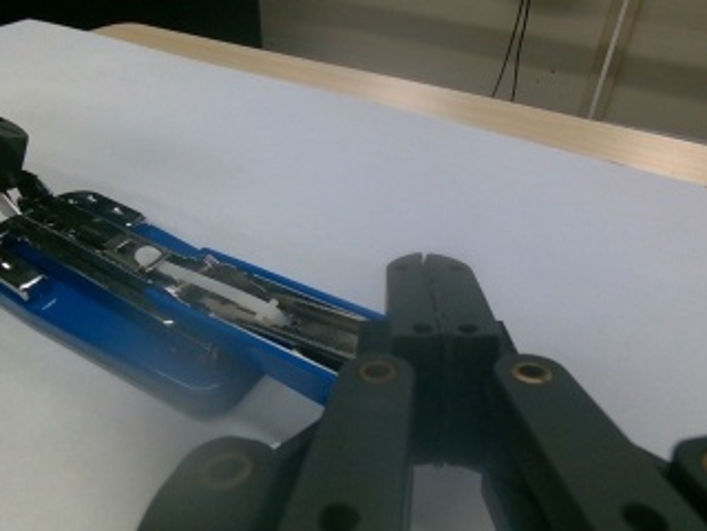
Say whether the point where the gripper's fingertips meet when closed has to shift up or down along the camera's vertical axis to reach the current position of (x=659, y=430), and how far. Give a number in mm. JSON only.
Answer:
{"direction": "down", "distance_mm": 41}

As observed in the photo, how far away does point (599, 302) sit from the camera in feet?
0.58

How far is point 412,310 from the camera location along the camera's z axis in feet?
0.28

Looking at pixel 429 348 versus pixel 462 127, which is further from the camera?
pixel 462 127

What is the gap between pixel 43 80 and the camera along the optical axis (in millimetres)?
362

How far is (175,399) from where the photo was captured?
0.15m

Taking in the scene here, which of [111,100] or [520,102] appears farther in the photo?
[520,102]

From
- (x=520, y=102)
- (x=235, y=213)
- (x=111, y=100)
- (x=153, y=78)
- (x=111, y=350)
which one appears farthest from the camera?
(x=520, y=102)

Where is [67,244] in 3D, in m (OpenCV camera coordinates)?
(-0.099, -0.007, 0.172)

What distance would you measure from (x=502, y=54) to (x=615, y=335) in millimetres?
1269

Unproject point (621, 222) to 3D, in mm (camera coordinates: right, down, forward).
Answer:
(125, -20, 216)

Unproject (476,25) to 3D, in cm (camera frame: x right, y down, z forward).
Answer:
(32.3, -63.1, 124.1)

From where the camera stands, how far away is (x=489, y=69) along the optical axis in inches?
50.74

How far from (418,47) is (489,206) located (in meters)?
1.27

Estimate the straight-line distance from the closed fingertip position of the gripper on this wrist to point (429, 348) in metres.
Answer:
0.03

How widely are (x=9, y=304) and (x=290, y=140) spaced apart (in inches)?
6.34

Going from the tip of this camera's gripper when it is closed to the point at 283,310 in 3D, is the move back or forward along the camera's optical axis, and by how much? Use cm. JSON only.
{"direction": "forward", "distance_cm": 2.4}

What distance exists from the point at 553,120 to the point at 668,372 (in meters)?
0.24

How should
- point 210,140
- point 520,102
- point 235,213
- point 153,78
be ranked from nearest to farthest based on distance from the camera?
point 235,213, point 210,140, point 153,78, point 520,102

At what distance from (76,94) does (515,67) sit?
1.17 meters

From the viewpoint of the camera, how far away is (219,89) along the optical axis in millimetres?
344

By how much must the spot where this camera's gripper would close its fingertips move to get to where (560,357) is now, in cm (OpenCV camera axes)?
(5.5, 2.3, 4.8)

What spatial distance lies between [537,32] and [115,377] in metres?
1.33

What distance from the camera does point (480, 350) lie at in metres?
0.08

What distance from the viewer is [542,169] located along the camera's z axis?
0.25 meters

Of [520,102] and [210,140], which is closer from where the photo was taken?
[210,140]

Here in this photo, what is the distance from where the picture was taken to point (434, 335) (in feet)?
0.26
